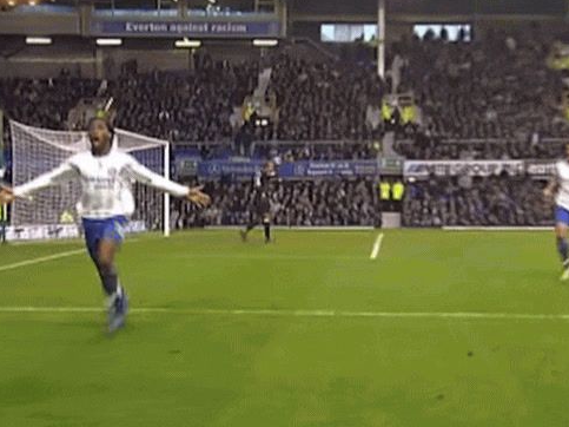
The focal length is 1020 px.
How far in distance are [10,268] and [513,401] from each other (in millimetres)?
14535

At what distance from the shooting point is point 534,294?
15023mm

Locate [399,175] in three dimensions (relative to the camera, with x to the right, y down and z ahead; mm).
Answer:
(5533, -1856, 50470)

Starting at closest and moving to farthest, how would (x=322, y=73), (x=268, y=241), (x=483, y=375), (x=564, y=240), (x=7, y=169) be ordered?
(x=483, y=375)
(x=564, y=240)
(x=268, y=241)
(x=7, y=169)
(x=322, y=73)

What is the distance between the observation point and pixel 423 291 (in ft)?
50.4

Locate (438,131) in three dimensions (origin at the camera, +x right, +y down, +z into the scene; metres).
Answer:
(7.65, -4.10, 52.38)

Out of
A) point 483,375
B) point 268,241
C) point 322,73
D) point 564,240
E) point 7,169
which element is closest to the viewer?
point 483,375

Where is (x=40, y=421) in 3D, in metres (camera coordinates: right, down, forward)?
(-1.60, 1.37, 6.62)

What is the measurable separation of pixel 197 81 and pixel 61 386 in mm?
49973

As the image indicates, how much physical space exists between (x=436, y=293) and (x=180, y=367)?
718 cm

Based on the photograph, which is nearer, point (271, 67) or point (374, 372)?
point (374, 372)

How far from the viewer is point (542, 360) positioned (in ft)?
30.1

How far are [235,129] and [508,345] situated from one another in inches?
1752

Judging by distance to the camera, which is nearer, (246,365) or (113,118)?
(246,365)

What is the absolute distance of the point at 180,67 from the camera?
2357 inches

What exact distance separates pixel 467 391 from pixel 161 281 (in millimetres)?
9740

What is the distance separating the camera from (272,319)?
39.2 ft

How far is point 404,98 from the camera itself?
5533 centimetres

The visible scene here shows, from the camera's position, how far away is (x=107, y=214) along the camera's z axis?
10658mm

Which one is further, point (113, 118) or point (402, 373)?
point (113, 118)

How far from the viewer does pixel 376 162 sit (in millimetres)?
49925

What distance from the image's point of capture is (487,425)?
671 centimetres

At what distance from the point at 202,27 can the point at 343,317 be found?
45.0 meters
